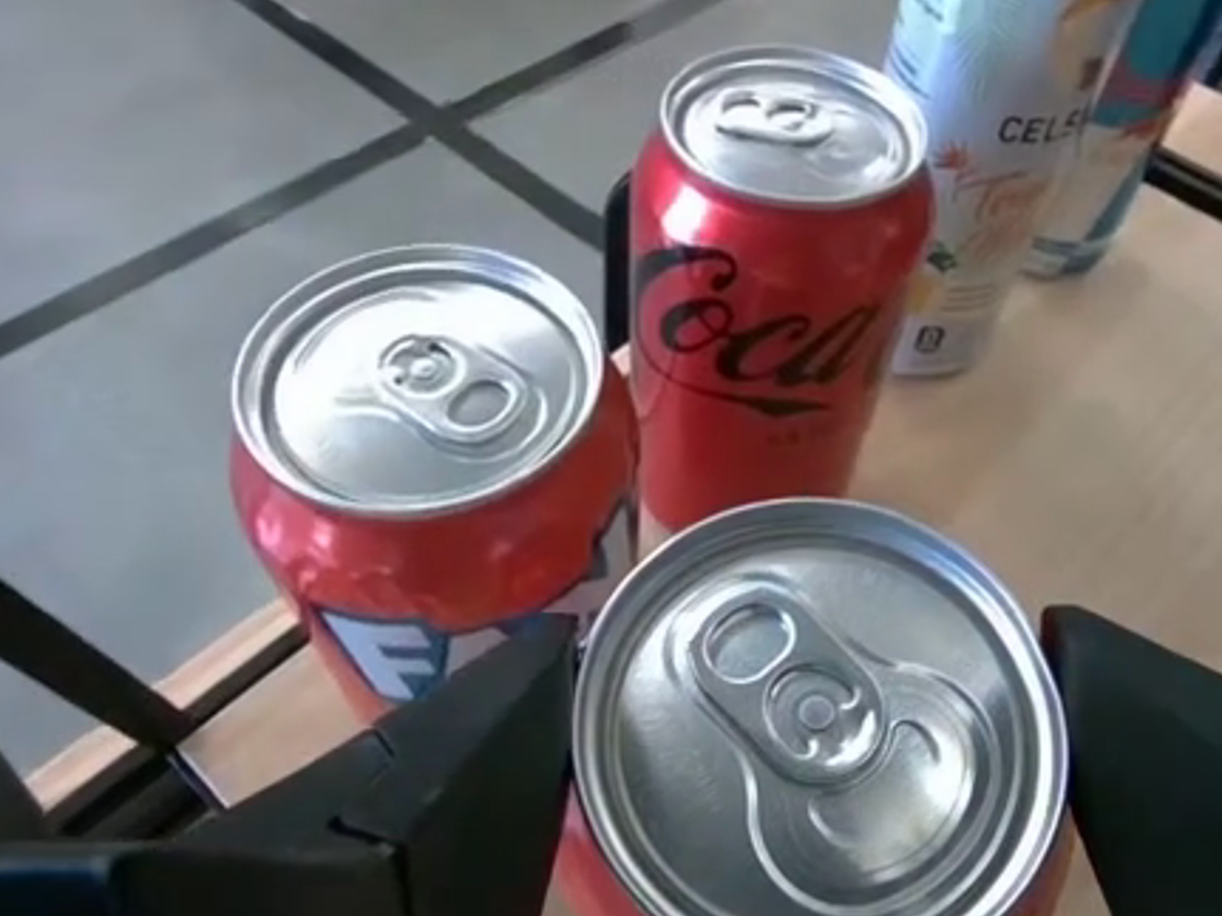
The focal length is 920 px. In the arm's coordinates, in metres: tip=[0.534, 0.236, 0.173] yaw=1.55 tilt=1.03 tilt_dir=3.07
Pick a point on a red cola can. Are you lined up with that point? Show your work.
Red cola can: at (815, 843)
Where the gripper would land, going straight down: (814, 655)
Offset right in the image ≈ -0.003 m
Offset up in the image ≈ -0.025 m
Image right, in the arm's axes = (cos(yaw), sin(yaw)) = (cos(1.55), sin(1.55)) = (0.021, 1.000)
Image up, in the arm's axes = (-sin(yaw), cos(yaw)) = (-1.000, 0.021)
Move = offset right * image right + offset up * image up = -0.003 * (0.021, 1.000) + (-0.025) * (-1.000, 0.021) = (0.025, -0.004) m
Goal = tip + move = (0.534, 0.236) + (0.025, -0.004) = (0.559, 0.232) m
Distance to move = sqrt(0.025^2 + (-0.004)^2) = 0.025 m
Lined up (within 0.02 m)? 0.025 >= 0.02, so no
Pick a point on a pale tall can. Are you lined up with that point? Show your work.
Pale tall can: at (1002, 46)
Where the gripper would land, going straight down: (814, 655)
Offset right in the image ≈ 0.053 m
Offset up in the image ≈ 0.158 m
Image right, in the arm's axes = (cos(yaw), sin(yaw)) = (cos(1.55), sin(1.55)) = (0.021, 1.000)
Image up, in the arm's axes = (-sin(yaw), cos(yaw)) = (-1.000, 0.021)
Move = offset right * image right + offset up * image up = 0.053 * (0.021, 1.000) + 0.158 * (-1.000, 0.021) = (-0.157, 0.056) m
Goal = tip + move = (0.534, 0.236) + (-0.157, 0.056) = (0.377, 0.292) m
Distance to move = sqrt((-0.157)^2 + 0.056^2) = 0.167 m
Lined up (within 0.02 m)? 0.167 >= 0.02, so no
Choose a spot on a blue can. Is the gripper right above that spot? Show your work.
Blue can: at (1073, 236)
Where the gripper would land, going straight down: (814, 655)
Offset right in the image ≈ 0.117 m
Offset up in the image ≈ 0.217 m
Image right, in the arm's axes = (cos(yaw), sin(yaw)) = (cos(1.55), sin(1.55)) = (0.021, 1.000)
Image up, in the arm's axes = (-sin(yaw), cos(yaw)) = (-1.000, 0.021)
Move = offset right * image right + offset up * image up = 0.117 * (0.021, 1.000) + 0.217 * (-1.000, 0.021) = (-0.215, 0.122) m
Goal = tip + move = (0.534, 0.236) + (-0.215, 0.122) = (0.319, 0.358) m
Distance to move = sqrt((-0.215)^2 + 0.122^2) = 0.247 m
Lined up (within 0.02 m)? 0.247 >= 0.02, so no
